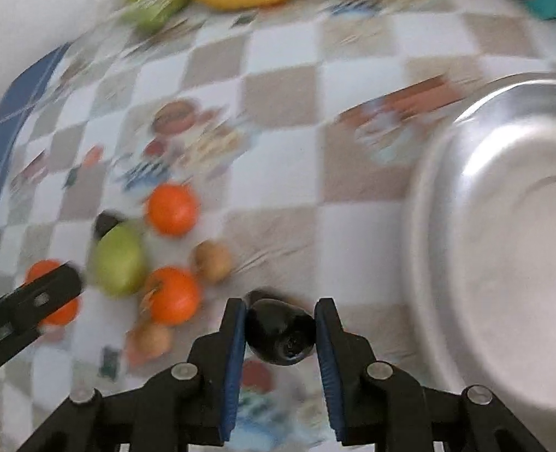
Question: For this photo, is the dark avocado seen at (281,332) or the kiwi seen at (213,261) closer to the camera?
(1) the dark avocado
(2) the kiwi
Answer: (1)

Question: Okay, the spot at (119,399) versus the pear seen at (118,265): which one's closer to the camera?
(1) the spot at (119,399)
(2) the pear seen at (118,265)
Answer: (1)

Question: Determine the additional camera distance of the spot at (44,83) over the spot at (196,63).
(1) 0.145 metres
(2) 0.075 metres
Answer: (1)

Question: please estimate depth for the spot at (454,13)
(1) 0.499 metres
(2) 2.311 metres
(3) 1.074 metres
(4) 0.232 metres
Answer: (4)

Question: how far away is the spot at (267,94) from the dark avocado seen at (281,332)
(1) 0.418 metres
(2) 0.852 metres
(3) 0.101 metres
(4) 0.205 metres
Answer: (4)

